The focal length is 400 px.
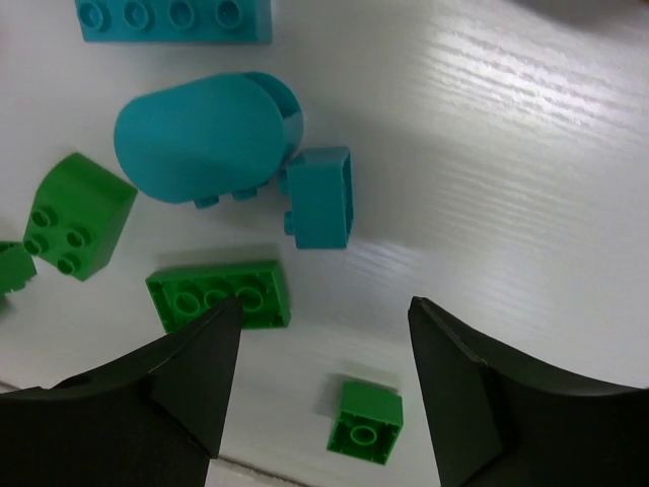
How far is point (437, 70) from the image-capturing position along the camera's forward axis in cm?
14.3

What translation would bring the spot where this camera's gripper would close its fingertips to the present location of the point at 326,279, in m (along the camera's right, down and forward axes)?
(0.000, -0.007, 0.037)

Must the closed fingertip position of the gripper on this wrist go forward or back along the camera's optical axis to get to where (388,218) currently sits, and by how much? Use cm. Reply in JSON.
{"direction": "forward", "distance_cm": 2.1}

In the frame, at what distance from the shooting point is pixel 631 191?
15.2cm

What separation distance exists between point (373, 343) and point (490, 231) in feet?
0.254

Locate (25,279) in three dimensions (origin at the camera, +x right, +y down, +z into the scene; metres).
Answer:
(-0.157, 0.016, 0.203)

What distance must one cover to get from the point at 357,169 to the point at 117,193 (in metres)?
0.106

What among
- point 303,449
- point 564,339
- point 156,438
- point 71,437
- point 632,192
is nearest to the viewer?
point 71,437

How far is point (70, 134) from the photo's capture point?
0.172 meters

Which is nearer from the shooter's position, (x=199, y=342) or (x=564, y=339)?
(x=199, y=342)

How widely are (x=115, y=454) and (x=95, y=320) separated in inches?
7.07

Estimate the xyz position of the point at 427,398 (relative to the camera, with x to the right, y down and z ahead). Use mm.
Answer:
(30, 47, 125)

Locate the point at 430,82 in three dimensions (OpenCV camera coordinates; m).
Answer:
(0.036, -0.061, 0.145)

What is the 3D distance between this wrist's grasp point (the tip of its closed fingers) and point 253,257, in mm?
53

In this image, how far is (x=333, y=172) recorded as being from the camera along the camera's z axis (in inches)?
5.30

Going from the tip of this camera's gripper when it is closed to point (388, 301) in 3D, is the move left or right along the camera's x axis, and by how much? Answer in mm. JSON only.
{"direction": "right", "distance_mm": 29}

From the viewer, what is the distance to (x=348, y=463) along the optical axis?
0.781ft

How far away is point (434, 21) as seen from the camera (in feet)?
0.449

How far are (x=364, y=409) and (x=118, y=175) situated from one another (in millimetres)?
158

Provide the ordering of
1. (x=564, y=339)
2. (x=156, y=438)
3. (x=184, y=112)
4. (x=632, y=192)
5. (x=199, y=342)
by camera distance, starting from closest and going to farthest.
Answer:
(x=156, y=438) → (x=199, y=342) → (x=184, y=112) → (x=632, y=192) → (x=564, y=339)

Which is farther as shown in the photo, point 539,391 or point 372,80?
point 372,80

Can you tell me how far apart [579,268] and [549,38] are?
0.302 feet

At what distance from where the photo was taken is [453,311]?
0.606 feet

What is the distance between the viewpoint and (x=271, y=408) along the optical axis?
0.226m

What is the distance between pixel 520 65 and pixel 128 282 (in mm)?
199

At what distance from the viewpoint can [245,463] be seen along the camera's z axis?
0.250 meters

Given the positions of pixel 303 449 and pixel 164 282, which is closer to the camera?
pixel 164 282
